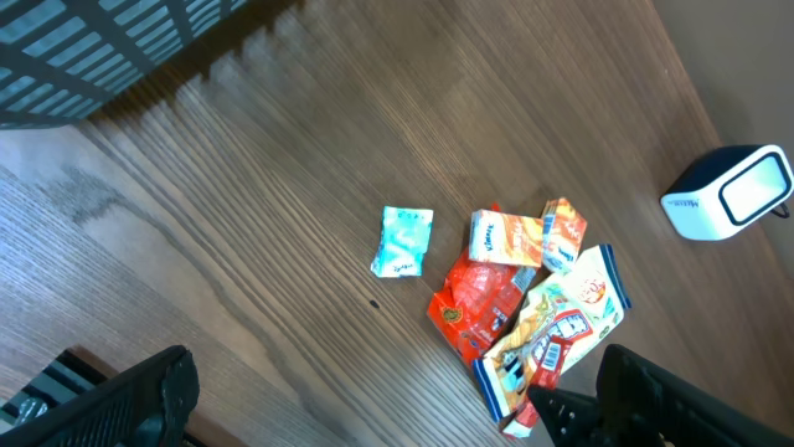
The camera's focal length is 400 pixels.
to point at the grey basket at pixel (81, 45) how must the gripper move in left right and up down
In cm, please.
Left 16.2 cm; up 6.5 cm.
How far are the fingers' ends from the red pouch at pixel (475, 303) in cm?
35.1 cm.
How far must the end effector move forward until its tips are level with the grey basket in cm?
15.3 cm.
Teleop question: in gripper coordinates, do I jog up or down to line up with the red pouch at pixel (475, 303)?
Down.
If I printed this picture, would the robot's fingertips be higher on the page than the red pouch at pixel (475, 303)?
No.
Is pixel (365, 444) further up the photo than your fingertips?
No.
